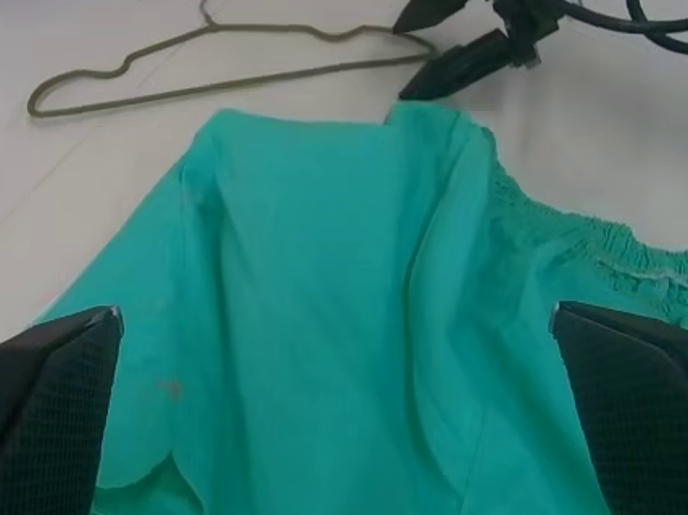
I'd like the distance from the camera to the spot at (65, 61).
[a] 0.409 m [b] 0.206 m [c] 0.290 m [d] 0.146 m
[a] 0.409 m
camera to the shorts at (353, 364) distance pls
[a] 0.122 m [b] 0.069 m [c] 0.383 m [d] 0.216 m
[d] 0.216 m
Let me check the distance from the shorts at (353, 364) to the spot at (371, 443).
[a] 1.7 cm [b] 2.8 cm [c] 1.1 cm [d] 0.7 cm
[b] 2.8 cm
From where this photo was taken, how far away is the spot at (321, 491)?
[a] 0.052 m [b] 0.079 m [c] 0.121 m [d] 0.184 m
[d] 0.184 m
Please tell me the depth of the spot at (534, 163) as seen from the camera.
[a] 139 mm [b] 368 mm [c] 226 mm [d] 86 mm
[b] 368 mm
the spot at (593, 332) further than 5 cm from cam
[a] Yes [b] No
[a] Yes
